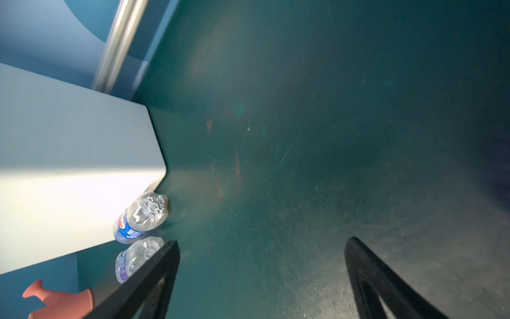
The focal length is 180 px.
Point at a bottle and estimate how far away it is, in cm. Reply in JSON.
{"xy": [146, 214], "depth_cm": 30.3}
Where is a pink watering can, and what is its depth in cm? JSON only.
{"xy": [66, 306], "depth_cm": 49.7}
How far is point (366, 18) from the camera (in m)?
0.175
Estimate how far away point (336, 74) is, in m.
0.187
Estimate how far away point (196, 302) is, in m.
0.278
